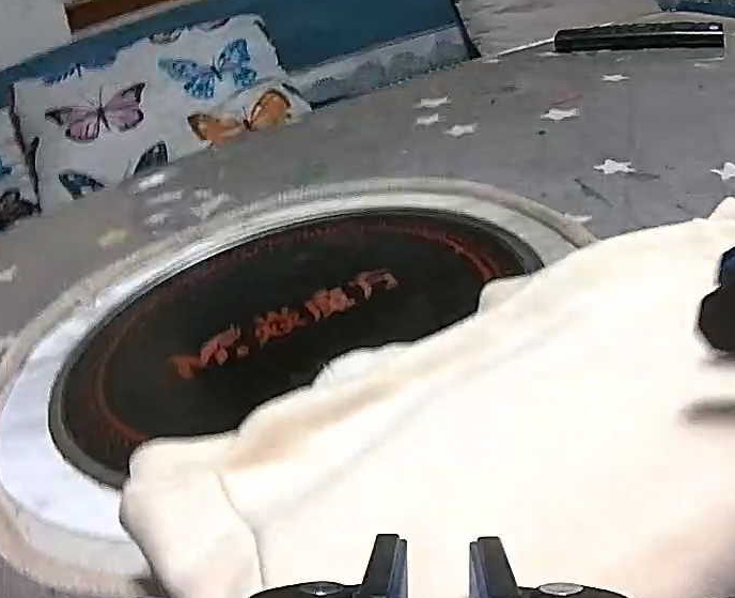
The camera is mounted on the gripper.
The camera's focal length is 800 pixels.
**Question:** please estimate depth for point (137, 341)
In meters, please. Digits only.
**Answer:** 0.389

**Question:** Estimate the distance that separates point (290, 431) and point (705, 236). In meters, please. Digits only.
**Answer:** 0.180

**Question:** Where along the depth axis is point (290, 431), counting from the camera (meters)? Digits only.
**Answer:** 0.253

**Question:** Find the distance between point (426, 468) and the camera. In meters, please. Digits only.
**Answer:** 0.212

